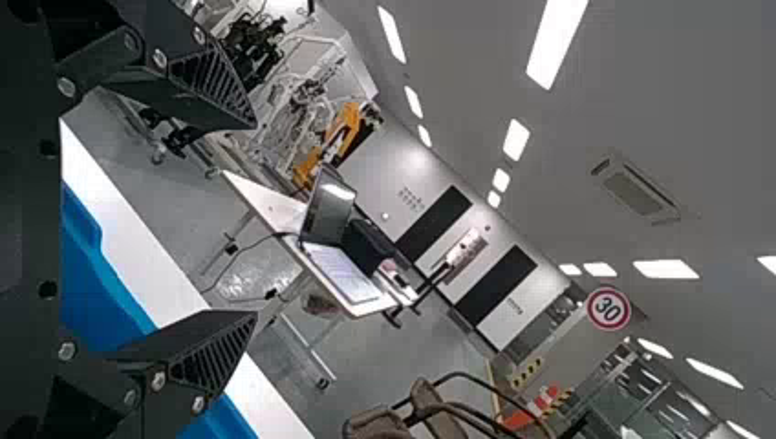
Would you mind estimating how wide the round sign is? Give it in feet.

1.6

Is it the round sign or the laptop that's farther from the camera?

round sign

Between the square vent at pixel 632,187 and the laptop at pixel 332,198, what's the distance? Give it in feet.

11.6

